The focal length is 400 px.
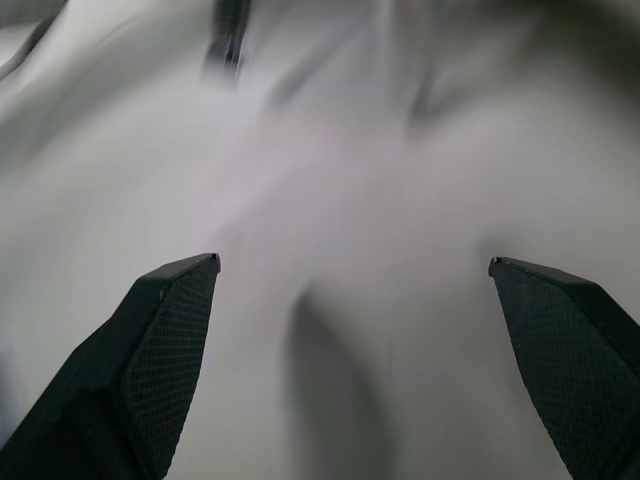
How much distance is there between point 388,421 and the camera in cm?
10.1

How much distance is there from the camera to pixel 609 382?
6.1 centimetres

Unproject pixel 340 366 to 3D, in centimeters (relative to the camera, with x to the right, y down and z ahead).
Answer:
(0.7, 3.6, 11.3)

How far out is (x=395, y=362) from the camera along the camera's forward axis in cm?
10.8

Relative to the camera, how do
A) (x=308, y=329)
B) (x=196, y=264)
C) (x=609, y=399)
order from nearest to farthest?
1. (x=609, y=399)
2. (x=196, y=264)
3. (x=308, y=329)

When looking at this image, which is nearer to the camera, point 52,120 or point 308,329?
point 308,329

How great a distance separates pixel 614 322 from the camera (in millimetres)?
65

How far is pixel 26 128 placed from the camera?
248 millimetres

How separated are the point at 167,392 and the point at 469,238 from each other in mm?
87

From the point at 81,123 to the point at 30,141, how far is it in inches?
1.61

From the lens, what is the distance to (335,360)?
11.4 centimetres

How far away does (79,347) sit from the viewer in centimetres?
6.2

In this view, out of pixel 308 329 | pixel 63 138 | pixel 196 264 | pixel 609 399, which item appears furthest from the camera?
pixel 63 138

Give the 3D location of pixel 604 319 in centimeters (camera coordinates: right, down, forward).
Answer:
(4.9, 1.3, 6.5)

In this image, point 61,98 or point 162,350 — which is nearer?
point 162,350

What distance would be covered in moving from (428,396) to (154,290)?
0.07 meters

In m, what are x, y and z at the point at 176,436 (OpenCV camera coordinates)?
(-0.026, 0.037, 0.073)

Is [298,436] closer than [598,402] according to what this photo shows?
No

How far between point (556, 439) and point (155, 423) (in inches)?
2.81

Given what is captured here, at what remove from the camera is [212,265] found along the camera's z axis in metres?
0.10

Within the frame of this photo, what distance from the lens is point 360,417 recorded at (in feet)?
0.34
